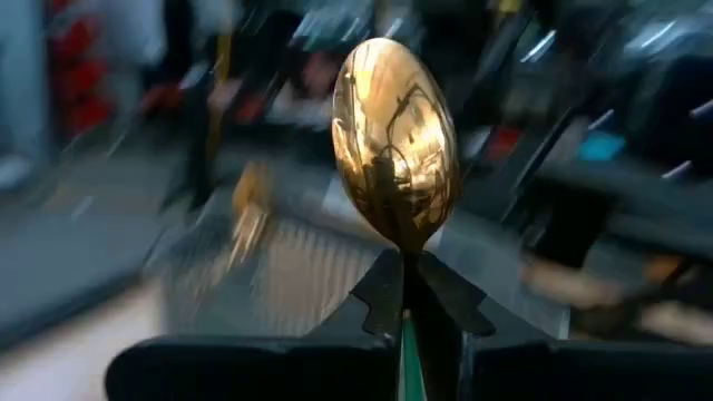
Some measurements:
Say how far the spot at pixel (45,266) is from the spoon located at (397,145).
2.51 metres
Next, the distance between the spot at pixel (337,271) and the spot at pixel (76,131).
4.41 metres
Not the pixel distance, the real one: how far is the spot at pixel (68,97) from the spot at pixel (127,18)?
0.96 metres
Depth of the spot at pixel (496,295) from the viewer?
0.27 metres
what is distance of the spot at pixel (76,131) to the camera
3.61 metres
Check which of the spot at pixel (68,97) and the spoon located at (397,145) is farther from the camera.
The spot at pixel (68,97)
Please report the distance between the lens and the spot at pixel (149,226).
2.45 metres
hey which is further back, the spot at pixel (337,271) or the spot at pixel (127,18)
The spot at pixel (127,18)
